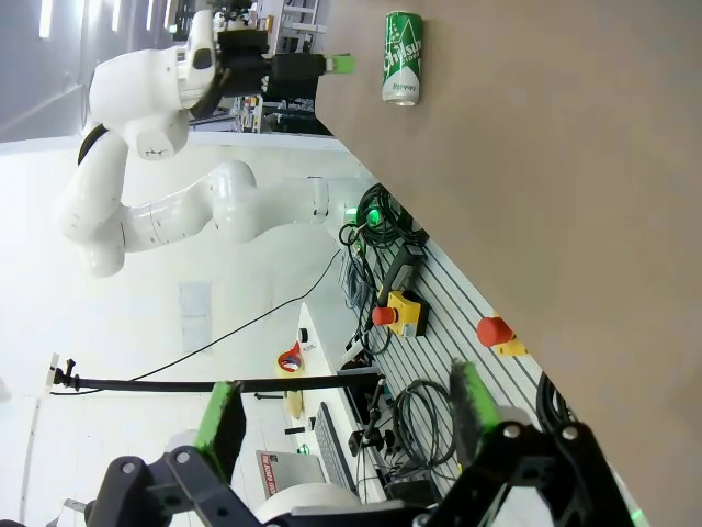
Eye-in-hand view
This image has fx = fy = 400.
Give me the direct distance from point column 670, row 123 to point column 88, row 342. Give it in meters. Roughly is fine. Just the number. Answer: 1.75
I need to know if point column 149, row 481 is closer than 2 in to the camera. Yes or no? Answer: no
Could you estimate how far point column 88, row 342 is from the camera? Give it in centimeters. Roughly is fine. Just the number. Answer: 135
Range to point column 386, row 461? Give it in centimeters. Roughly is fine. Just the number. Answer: 86
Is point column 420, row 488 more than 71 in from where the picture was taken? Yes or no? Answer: no
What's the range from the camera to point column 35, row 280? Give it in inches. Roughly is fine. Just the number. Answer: 45
